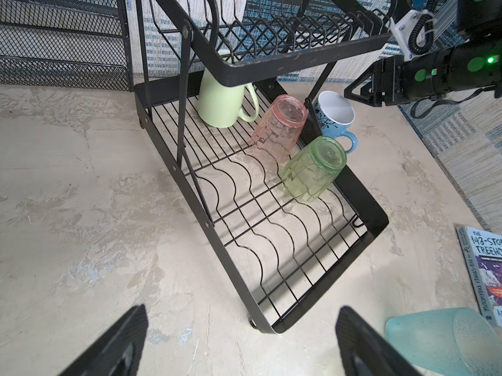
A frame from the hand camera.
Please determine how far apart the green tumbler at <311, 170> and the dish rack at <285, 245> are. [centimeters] Close to 12.8 centimeters.
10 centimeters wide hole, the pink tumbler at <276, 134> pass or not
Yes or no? Yes
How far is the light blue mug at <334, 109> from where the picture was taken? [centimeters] About 46.0 centimeters.
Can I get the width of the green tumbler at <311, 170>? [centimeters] Around 7.2 centimeters, I'd say.
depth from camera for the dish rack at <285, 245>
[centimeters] 38.1 centimeters or so.
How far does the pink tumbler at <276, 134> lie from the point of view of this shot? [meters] That's 0.388 meters.
